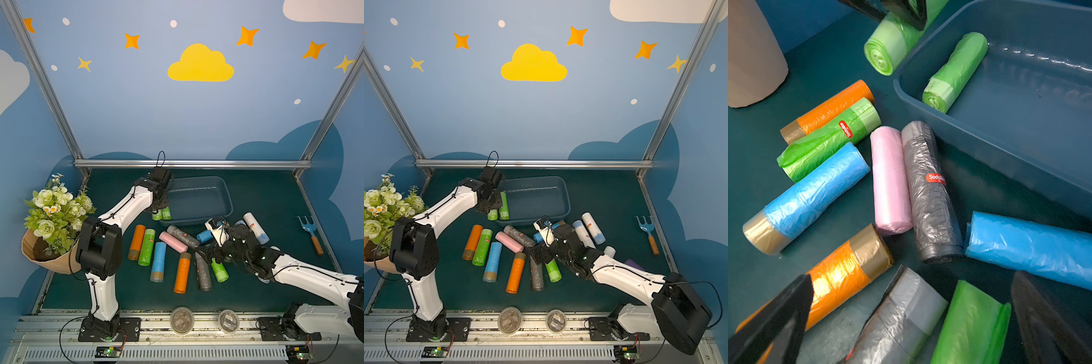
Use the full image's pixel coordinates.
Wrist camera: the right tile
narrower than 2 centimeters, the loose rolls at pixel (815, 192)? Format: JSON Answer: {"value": false}
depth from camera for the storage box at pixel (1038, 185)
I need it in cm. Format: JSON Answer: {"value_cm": 21.0}
